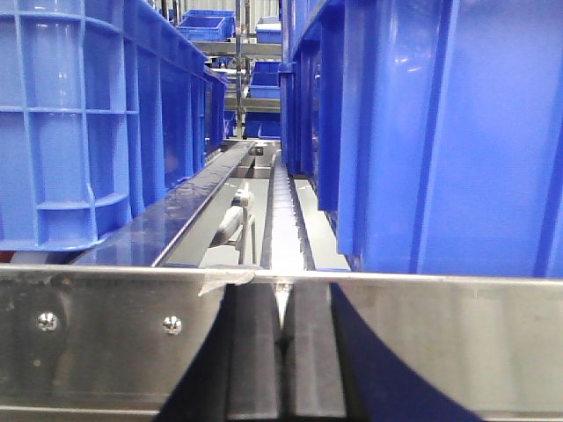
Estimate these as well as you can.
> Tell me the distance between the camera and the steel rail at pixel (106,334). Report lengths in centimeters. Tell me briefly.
About 21.2 cm.
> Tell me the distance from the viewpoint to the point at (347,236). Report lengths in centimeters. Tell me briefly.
Around 26.7 cm.
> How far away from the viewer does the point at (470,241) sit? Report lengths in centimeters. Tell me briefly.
Depth: 22.6 cm.
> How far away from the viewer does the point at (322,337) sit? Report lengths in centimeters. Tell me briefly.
Around 8.9 cm.
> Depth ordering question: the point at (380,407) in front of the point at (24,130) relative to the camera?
Yes.
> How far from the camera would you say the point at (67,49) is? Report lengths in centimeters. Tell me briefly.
24.0 cm.
